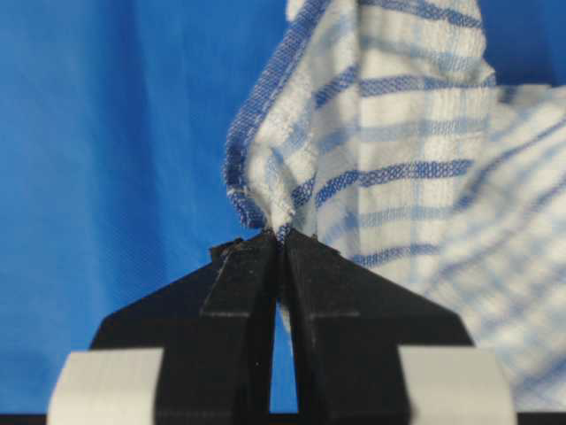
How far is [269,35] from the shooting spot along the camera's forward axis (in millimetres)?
249

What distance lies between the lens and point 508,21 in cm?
24.6

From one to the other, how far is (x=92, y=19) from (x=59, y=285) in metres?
0.114

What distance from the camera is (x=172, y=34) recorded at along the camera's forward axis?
0.249 meters

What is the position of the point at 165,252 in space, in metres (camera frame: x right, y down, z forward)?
(-0.050, 0.014, 0.250)

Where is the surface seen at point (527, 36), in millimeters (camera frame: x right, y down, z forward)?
(107, -79, 247)

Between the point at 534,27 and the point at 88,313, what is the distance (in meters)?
0.227

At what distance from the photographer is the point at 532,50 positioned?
9.74 inches

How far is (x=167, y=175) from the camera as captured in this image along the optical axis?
25.0cm

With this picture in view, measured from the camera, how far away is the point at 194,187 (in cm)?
25.0

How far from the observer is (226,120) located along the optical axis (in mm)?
250

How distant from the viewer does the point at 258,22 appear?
24.9 centimetres

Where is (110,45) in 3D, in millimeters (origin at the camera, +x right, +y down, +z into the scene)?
(-72, -75, 245)

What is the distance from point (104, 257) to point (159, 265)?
24mm

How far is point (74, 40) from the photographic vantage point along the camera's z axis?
0.243m

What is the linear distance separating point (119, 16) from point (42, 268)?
0.113 metres

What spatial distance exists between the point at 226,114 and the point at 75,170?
2.71 inches

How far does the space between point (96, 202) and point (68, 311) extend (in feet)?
0.159
